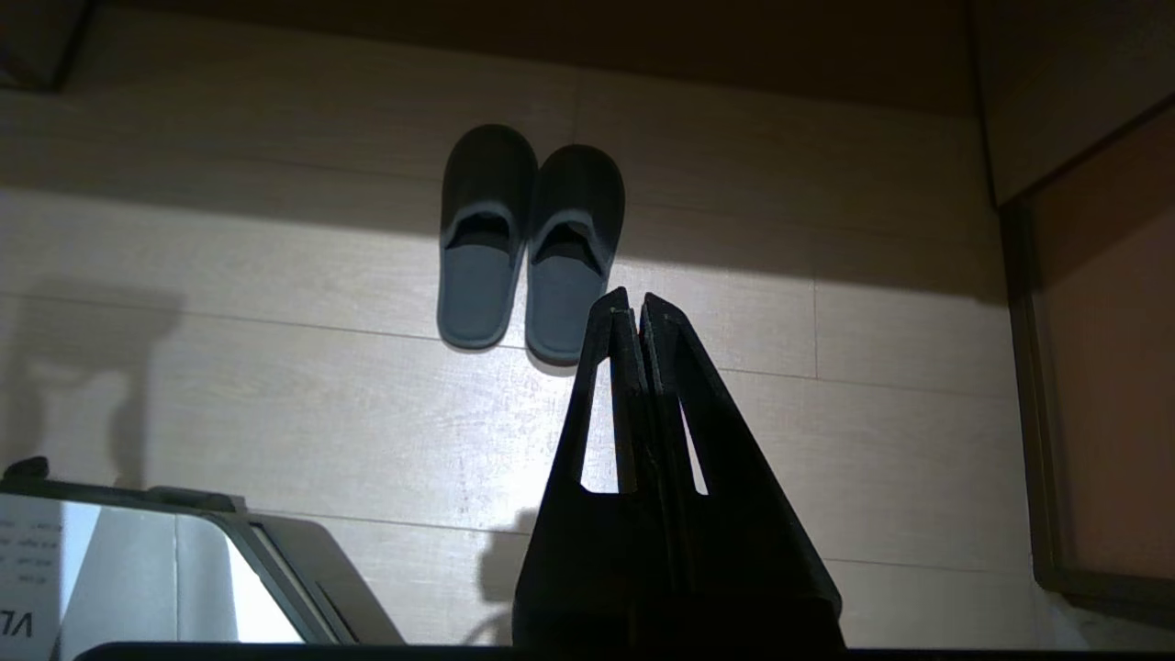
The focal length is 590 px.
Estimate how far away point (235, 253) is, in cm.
66.2
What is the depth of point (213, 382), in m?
0.622
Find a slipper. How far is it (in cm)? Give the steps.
Pixel: (491, 159)
Edge pixels: (464, 347), (497, 125)
Size in the image = √((497 − 464)² + (347 − 125)²) = 224 px
Real size ≈ 26.7 cm
Distance from the camera = focal length × real size / size in the image = 590 × 26.7 / 224 = 70.3 cm
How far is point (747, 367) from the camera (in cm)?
67.8
